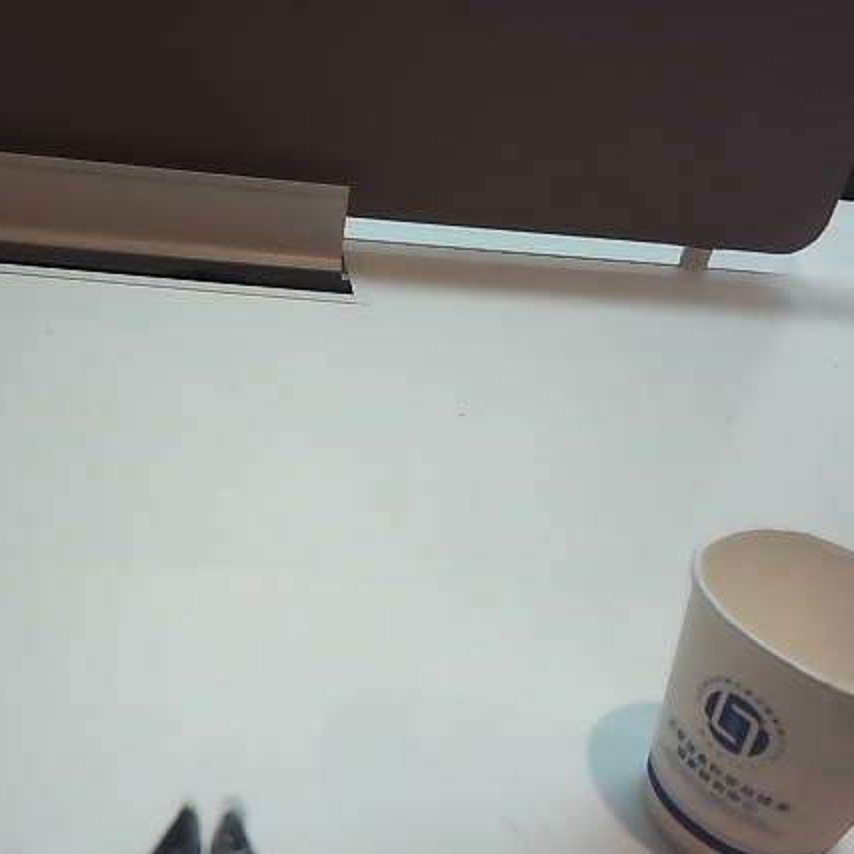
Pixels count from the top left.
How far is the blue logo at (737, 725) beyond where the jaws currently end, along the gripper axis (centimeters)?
11.6 cm
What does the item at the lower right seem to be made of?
Paper or thin card
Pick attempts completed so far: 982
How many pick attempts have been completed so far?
982 pick attempts have been completed so far.
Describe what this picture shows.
A white paper cup with a blue logo stands on a pale desk in front of a dark panel, with two dark gripper tips showing at the bottom edge.
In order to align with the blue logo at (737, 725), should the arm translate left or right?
right
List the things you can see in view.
Paper cup, white desk, dark panel, flap-like strip, gripper tips
